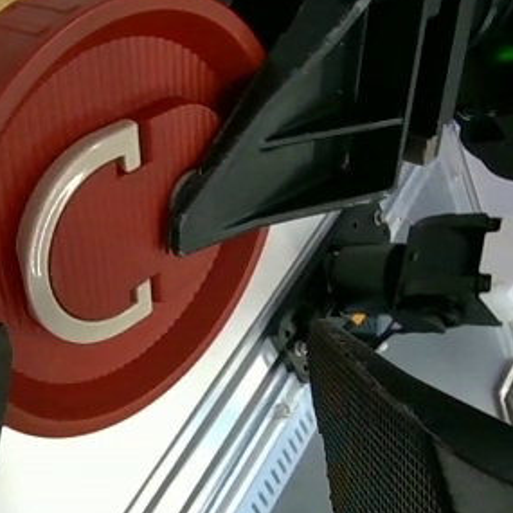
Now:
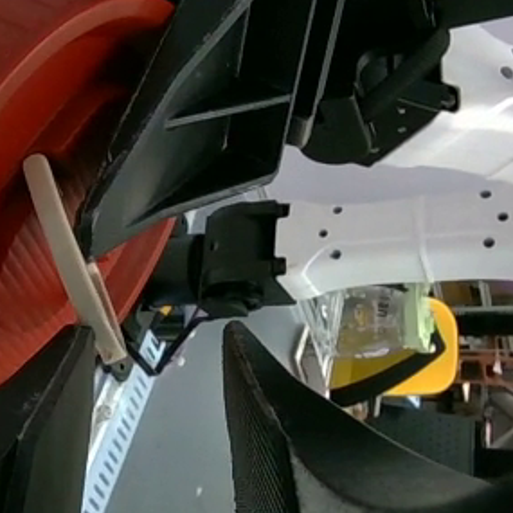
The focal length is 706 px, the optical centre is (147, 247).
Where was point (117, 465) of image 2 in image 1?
[291, 465]
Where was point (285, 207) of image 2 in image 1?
[496, 222]
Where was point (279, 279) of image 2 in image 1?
[483, 297]
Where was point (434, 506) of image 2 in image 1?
on the gripper
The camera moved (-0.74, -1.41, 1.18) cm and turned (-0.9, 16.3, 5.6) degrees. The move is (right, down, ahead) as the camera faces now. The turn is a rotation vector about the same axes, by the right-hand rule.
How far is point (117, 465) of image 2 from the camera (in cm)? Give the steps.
Same point in image 1: (291, 465)
Lens distortion: small
With the camera's turn undone = (291, 465) rotated by (0.9, -16.3, -5.6) degrees = (108, 444)
Disparity in y = 444 − 465 = -21 px
Pixels from centre = 444 − 247 = 197 px
Depth = (focal length × move down − pixels from centre × move ahead) ÷ disparity = (706 × (-1.41) − 197 × 1.18) ÷ (-21) = (-995.46 − 232.46) ÷ (-21) = -1227.92 ÷ (-21) = 58.5 cm
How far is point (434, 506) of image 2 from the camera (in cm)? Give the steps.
Same point in image 1: it moves with the camera, so can't triangulate
Depth ≈ 3.8 cm
